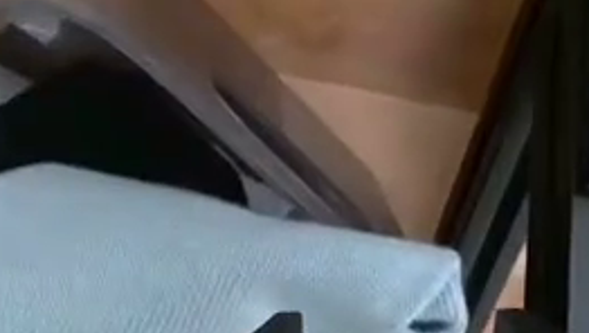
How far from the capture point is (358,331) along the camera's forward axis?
0.455 feet

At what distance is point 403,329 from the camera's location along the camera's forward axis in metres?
0.134

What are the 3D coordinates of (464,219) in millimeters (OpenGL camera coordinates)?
(54, -17, -228)

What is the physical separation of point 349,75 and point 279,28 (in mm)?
24

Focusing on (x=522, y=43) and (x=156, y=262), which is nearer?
(x=156, y=262)

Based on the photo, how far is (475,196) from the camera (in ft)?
0.731

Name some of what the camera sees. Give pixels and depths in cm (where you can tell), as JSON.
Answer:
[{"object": "pale grey-green cloth", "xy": [113, 313], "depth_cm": 14.7}, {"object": "small dark bin", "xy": [169, 55]}]

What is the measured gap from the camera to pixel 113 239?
14.7 cm

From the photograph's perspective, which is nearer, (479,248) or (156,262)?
(156,262)

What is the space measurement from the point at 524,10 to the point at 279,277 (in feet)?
0.377

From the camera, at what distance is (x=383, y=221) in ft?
0.736

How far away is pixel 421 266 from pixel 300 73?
0.093 m

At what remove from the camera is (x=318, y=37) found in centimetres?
20.6

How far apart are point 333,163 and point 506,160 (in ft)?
0.169

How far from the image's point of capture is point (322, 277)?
136 mm

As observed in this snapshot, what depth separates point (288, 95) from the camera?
20.9cm

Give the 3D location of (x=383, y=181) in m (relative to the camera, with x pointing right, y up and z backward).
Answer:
(0.028, -0.005, -0.231)
